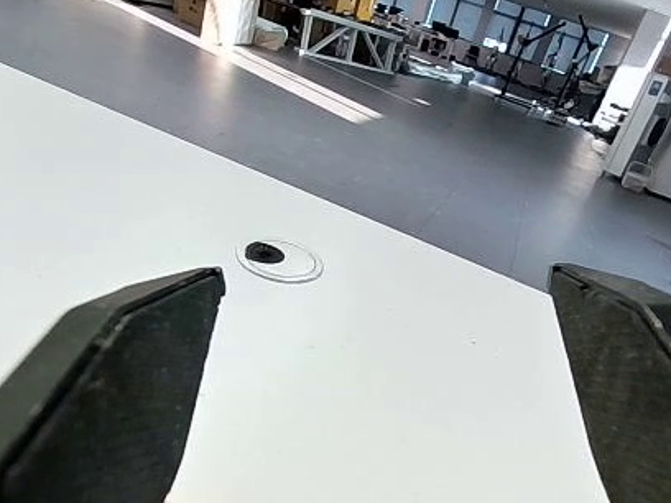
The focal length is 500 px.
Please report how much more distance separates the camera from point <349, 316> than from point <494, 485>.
My estimate is 0.091 metres.

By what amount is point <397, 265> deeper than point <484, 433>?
0.139 metres more distance.

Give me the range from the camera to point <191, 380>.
Its depth is about 0.090 metres.

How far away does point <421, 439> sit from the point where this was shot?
Estimated at 0.232 metres.

